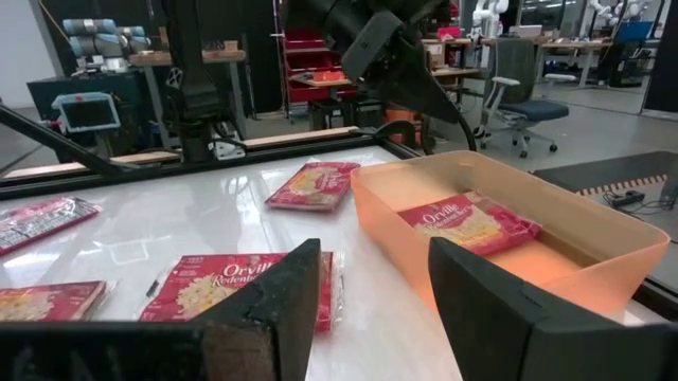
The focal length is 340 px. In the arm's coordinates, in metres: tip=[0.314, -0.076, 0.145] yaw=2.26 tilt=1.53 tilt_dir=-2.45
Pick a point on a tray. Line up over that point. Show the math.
Tray: pixel (594, 253)
Spot straight below the gripper: below the image
Gap right in the image ≈ 0.226 m
Gap up in the image ≈ 0.184 m
Image right, in the arm's axes = (cos(yaw), sin(yaw)) = (cos(2.26), sin(2.26)) = (-0.636, 0.772)
Image up, in the arm's axes = (-sin(yaw), cos(yaw)) = (-0.772, -0.636)
Move = gap right × image right + gap up × image up = 0.226 × (-0.636, 0.772) + 0.184 × (-0.772, -0.636) = (-0.286, 0.057) m
Target = tip + move = (0.314, -0.076) + (-0.286, 0.057) = (0.028, -0.019) m
Distance to move = √((-0.286)² + 0.057²) = 0.292 m
Lined up before moving (within 0.02 m)? 0.292 ≥ 0.02, so no
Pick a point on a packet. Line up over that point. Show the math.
Packet: pixel (464, 218)
Spot straight below the gripper: below the image
Gap right in the image ≈ 0.127 m
Gap up in the image ≈ 0.267 m
Image right, in the arm's axes = (cos(yaw), sin(yaw)) = (cos(2.26), sin(2.26)) = (-0.636, 0.772)
Image up, in the arm's axes = (-sin(yaw), cos(yaw)) = (-0.772, -0.636)
Move = gap right × image right + gap up × image up = 0.127 × (-0.636, 0.772) + 0.267 × (-0.772, -0.636) = (-0.287, -0.072) m
Target = tip + move = (0.314, -0.076) + (-0.287, -0.072) = (0.027, -0.148) m
Distance to move = √((-0.287)² + (-0.072)²) = 0.296 m
Lined up before moving (within 0.02 m)? 0.296 ≥ 0.02, so no
